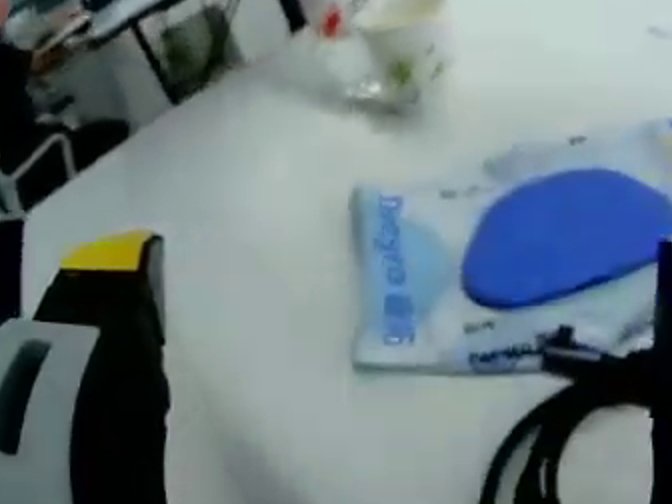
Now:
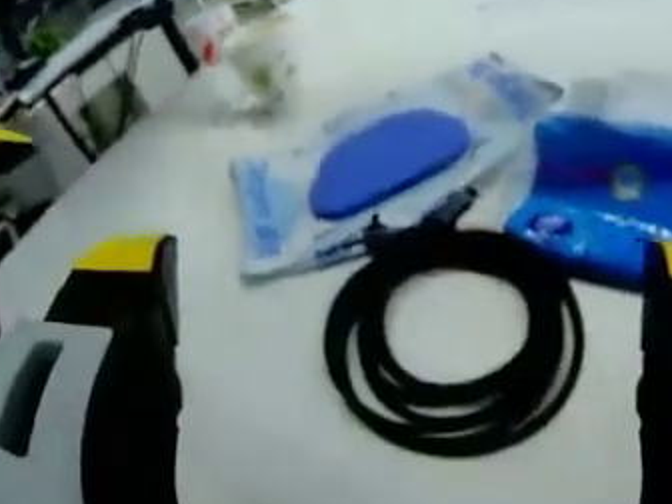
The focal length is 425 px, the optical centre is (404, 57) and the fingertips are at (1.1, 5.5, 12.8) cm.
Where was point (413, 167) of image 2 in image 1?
[610, 260]
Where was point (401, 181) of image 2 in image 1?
[593, 276]
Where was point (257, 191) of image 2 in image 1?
[389, 243]
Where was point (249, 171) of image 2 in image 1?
[379, 209]
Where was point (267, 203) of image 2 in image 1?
[401, 261]
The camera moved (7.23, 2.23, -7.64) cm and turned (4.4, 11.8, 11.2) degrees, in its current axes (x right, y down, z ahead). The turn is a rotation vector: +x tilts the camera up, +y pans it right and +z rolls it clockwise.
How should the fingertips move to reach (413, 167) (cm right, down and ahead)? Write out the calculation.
Same point in image 1: (610, 260)
Lens distortion: too large to triangulate
Depth ≈ 25.0 cm
Right of the camera = (x - centre x) × depth / focal length = (413 - 404) × 25.0 / 425 = 0.5 cm
Down from the camera = (y - centre y) × depth / focal length = (167 - 57) × 25.0 / 425 = 6.5 cm
From the fingertips = (right, down, depth) - fingertips = (0.5, 6.5, 25.0) - (1.1, 5.5, 12.8) = (-0.6, 1.0, 12.2) cm
Between the fingers? no
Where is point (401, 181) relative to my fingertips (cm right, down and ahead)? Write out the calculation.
Same point in image 1: (593, 276)
Lens distortion: too large to triangulate
Depth ≈ 24.4 cm
Right of the camera ≈ -0.2 cm
Down from the camera ≈ 7.3 cm
From the fingertips = (right, down, depth) - fingertips = (-0.2, 7.3, 24.4) - (1.1, 5.5, 12.8) = (-1.3, 1.8, 11.6) cm
Between the fingers? no
